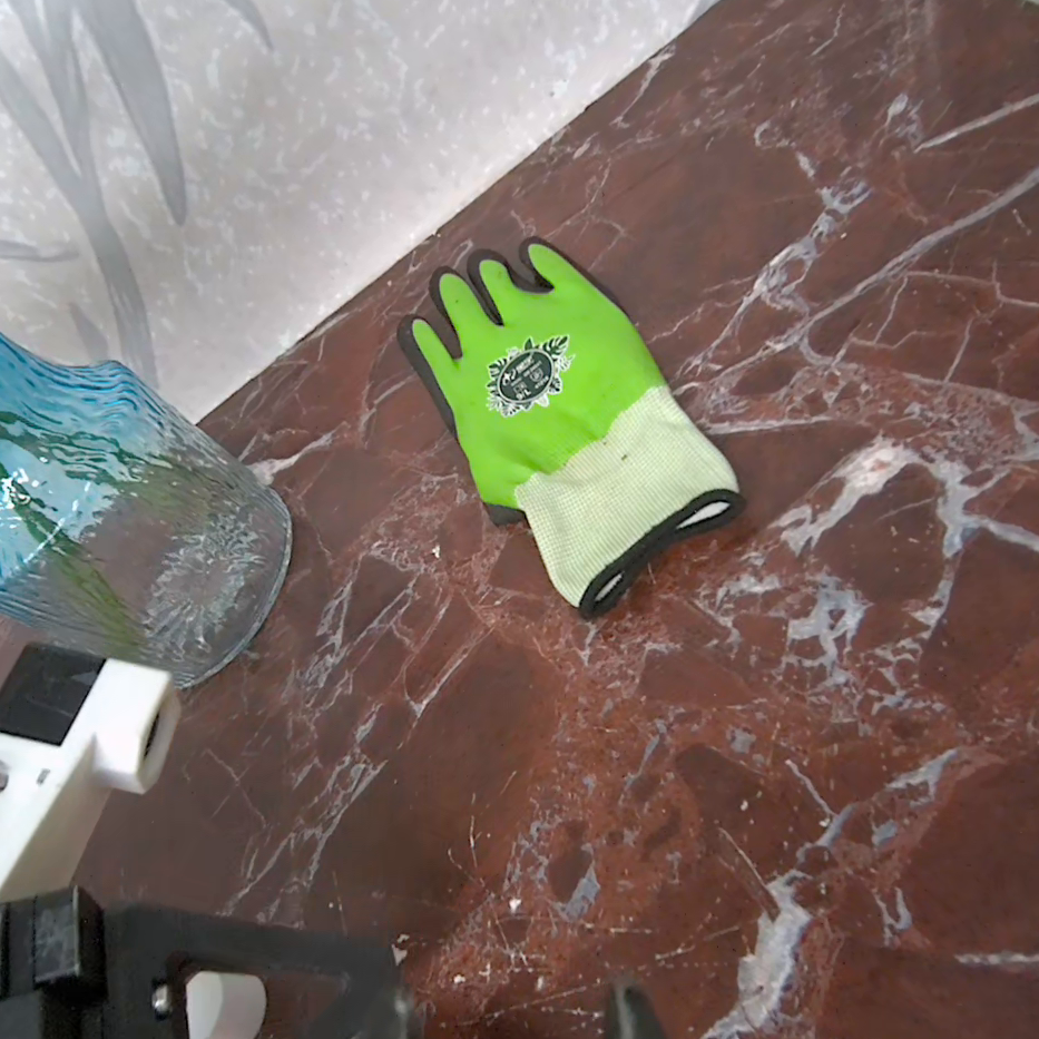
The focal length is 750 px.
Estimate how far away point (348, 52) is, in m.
0.459
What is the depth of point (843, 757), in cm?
23.0
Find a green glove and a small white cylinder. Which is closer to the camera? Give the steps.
Green glove: at (585, 454), depth ≈ 32.6 cm
Small white cylinder: at (229, 997), depth ≈ 27.9 cm
Compare the depths: 27.9 < 32.6
Closer: small white cylinder
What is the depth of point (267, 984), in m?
0.295
